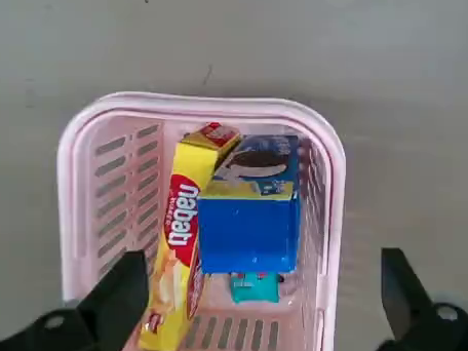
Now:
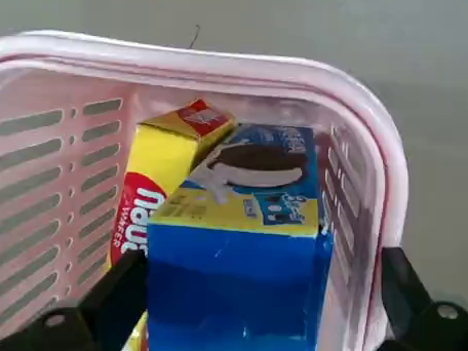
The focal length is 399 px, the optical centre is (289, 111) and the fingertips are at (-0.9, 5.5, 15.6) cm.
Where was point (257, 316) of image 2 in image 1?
[259, 245]
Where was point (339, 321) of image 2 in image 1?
[315, 259]
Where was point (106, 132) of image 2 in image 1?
[150, 149]
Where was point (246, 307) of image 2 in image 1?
[254, 240]
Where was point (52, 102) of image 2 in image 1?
[121, 132]
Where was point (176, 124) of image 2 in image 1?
[201, 140]
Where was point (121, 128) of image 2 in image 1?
[159, 145]
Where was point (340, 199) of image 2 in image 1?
[314, 183]
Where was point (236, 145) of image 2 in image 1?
[243, 151]
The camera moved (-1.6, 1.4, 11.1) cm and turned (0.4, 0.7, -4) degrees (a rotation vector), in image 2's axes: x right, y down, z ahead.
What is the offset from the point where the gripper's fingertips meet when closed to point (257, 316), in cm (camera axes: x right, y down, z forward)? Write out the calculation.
Same point in image 1: (259, 245)
Lens distortion: small
With the camera's turn undone = (259, 245) rotated by (-0.4, -0.7, 4) degrees = (245, 246)
Parallax in y = 246 − 316 = -70 px
Pixels from centre = 246 − 111 = 135 px
Depth = (focal length × move down − pixels from centre × move ahead) ÷ parallax = (399 × 1.4 − 135 × 11.1) ÷ (-70) = (558.6 − 1498.5) ÷ (-70) = -939.9 ÷ (-70) = 13.4 cm
Right of the camera = (x − centre x) × depth ÷ focal length = (257 − 289) × 13.4 ÷ 399 = -1.1 cm
Down from the camera = (y − centre y) × depth ÷ focal length = (316 − 111) × 13.4 ÷ 399 = 6.9 cm
From the fingertips = (right, down, depth) − fingertips = (-1.1, 6.9, 13.4) − (-0.9, 5.5, 15.6) = (-0.2, 1.4, -2.2) cm
Would closing now pinch that exact spot? maybe
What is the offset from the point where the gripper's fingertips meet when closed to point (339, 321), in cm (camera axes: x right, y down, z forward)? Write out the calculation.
Same point in image 1: (315, 259)
Lens distortion: small
With the camera's turn undone = (315, 259) rotated by (-0.4, -0.7, 4) degrees = (300, 263)
Parallax in y = 263 − 321 = -58 px
Pixels from centre = 263 − 111 = 152 px
Depth = (focal length × move down − pixels from centre × move ahead) ÷ parallax = (399 × 1.4 − 152 × 11.1) ÷ (-58) = (558.6 − 1687.2) ÷ (-58) = -1128.6 ÷ (-58) = 19.5 cm
Right of the camera = (x − centre x) × depth ÷ focal length = (339 − 289) × 19.5 ÷ 399 = 2.4 cm
Down from the camera = (y − centre y) × depth ÷ focal length = (321 − 111) × 19.5 ÷ 399 = 10.3 cm
From the fingertips = (right, down, depth) − fingertips = (2.4, 10.3, 19.5) − (-0.9, 5.5, 15.6) = (3.3, 4.8, 3.9) cm
Would closing now pinch that exact spot? no
